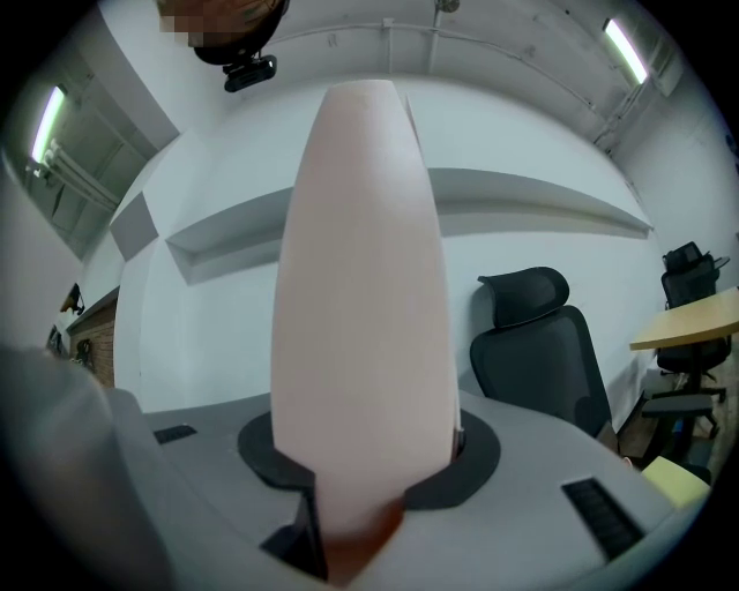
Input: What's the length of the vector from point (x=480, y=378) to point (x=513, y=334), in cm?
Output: 15.3cm
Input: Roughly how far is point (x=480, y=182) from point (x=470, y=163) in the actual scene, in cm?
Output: 9.2cm
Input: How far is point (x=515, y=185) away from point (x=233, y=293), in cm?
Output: 114.2cm
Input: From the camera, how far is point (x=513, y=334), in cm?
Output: 36.5cm
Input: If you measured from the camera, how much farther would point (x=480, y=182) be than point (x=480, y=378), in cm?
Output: 18.4cm
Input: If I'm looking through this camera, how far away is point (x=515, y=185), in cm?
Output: 50.8cm
